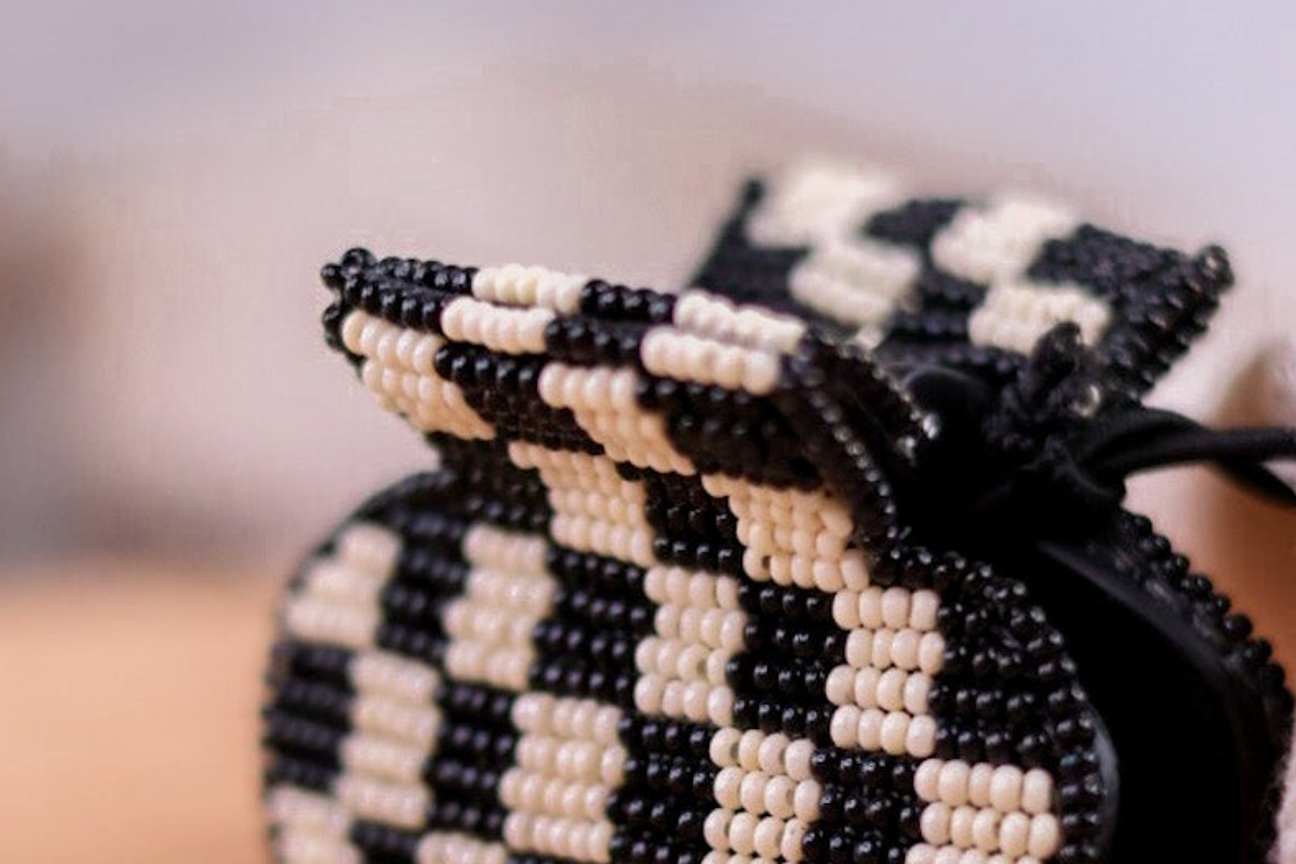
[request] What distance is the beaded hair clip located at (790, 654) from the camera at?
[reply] It's roughly 28 centimeters from the lens.
